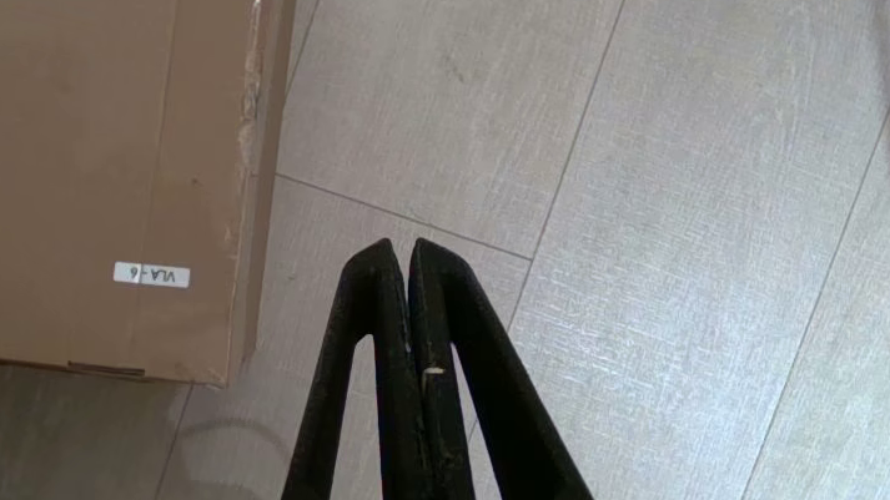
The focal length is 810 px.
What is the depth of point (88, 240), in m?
0.454
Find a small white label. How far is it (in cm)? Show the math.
Position in the image: (131, 273)
Edge pixels: (114, 271), (188, 278)
Size in the image = √((188 − 114)² + (278 − 271)²) = 74 px
Actual size ≈ 4.2 cm
Depth = focal length × actual size ÷ size in the image = 810 × 4.2 ÷ 74 = 46.0 cm
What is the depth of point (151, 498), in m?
0.641
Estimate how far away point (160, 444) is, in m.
0.639
